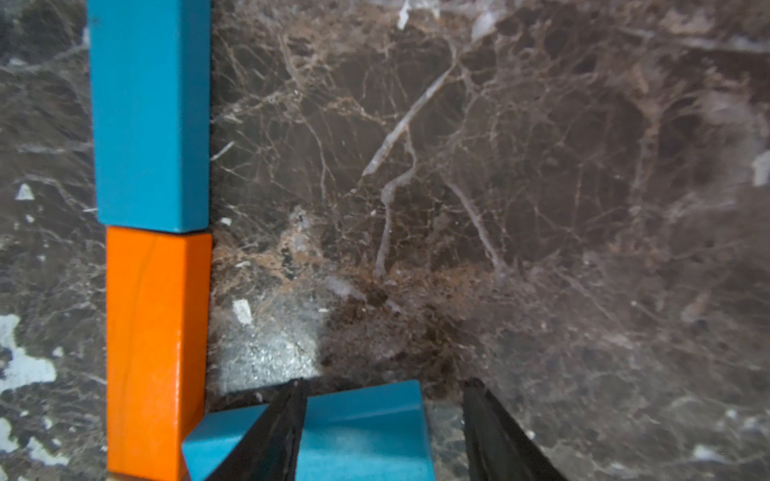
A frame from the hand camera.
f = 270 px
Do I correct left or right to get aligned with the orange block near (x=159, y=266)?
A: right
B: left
B

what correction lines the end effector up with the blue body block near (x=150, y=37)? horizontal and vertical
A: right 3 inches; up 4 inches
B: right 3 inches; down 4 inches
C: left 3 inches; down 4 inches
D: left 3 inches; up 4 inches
D

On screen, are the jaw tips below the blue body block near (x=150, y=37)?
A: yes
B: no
A

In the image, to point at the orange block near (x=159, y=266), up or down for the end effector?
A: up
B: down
A

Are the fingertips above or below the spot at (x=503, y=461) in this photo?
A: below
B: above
B

